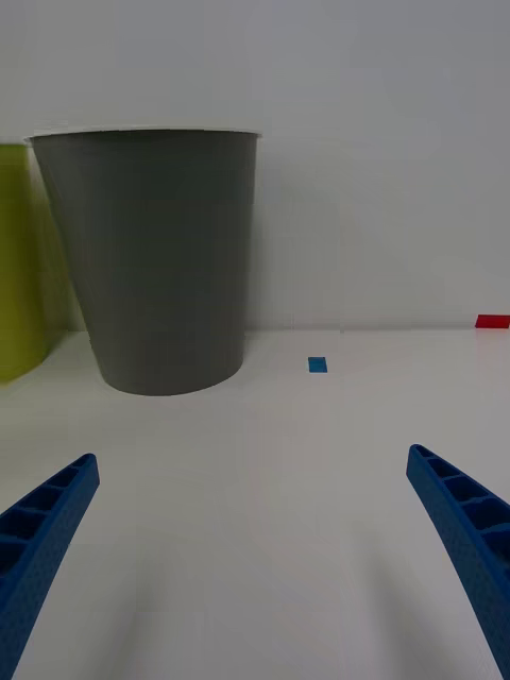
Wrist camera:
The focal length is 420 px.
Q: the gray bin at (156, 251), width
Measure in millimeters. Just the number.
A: 162
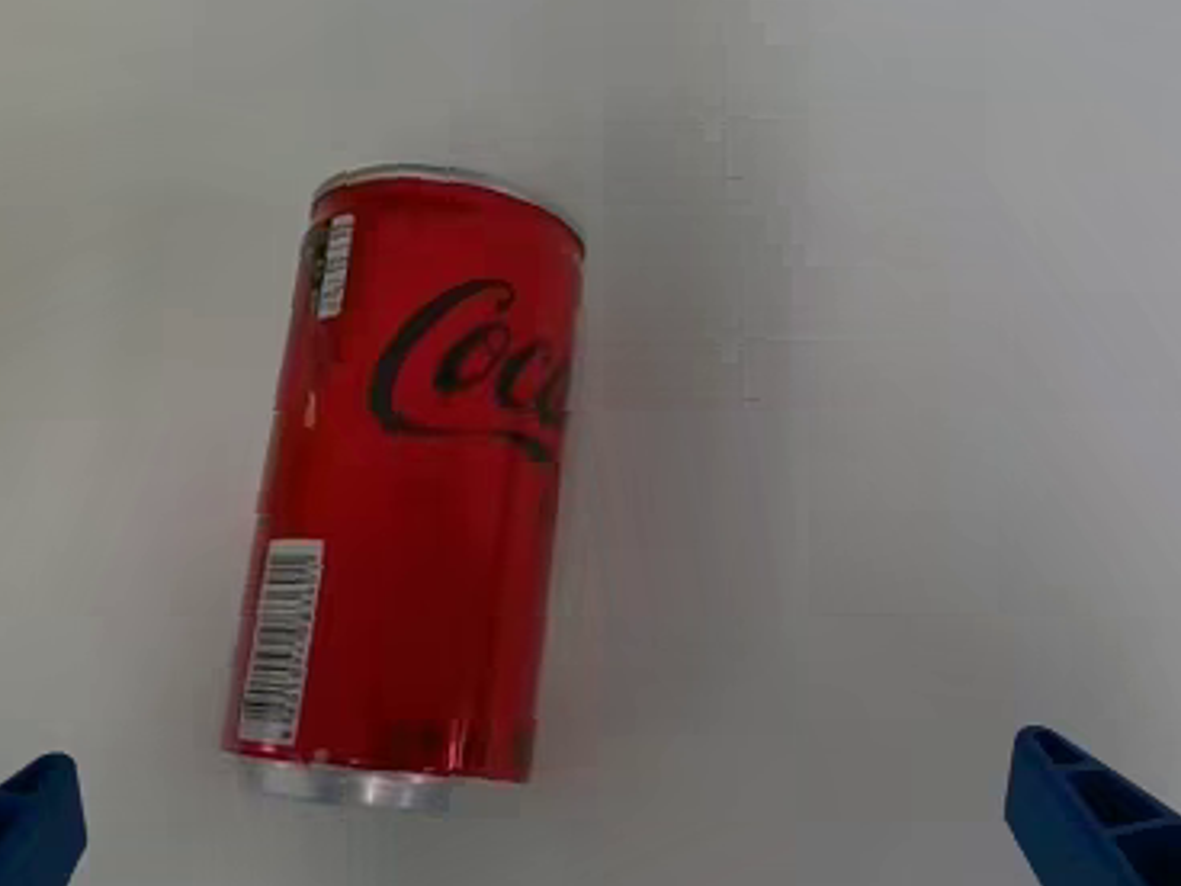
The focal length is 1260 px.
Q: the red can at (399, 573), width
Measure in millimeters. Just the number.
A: 49
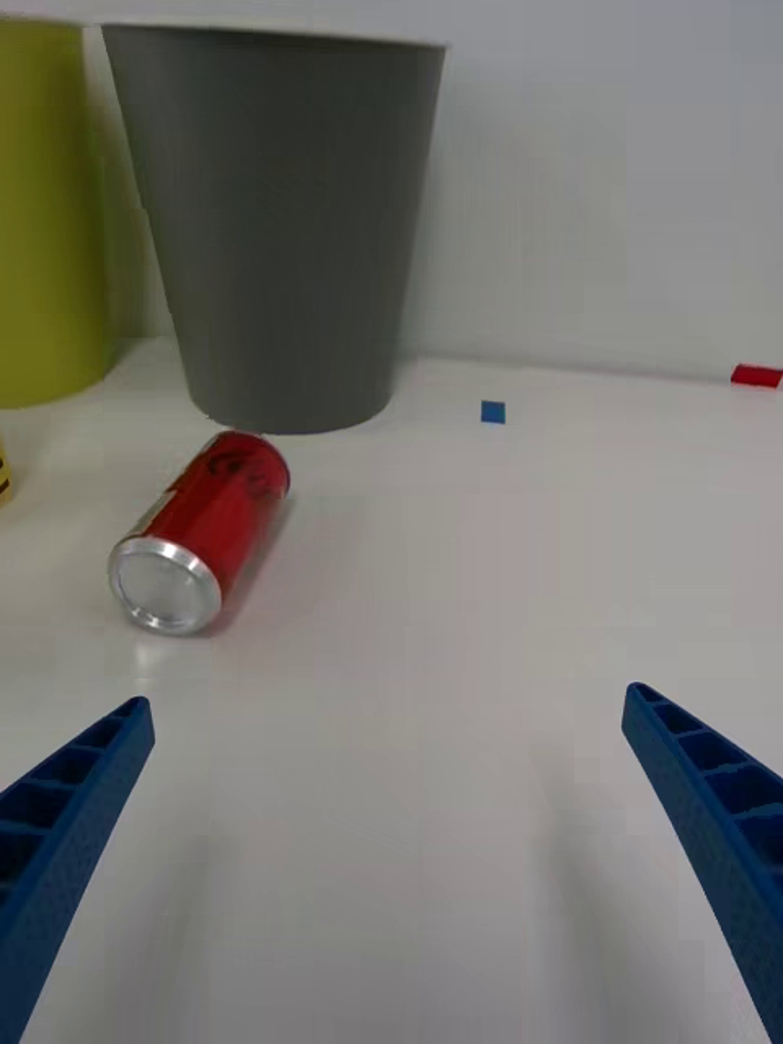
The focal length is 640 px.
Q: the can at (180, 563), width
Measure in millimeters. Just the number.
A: 48
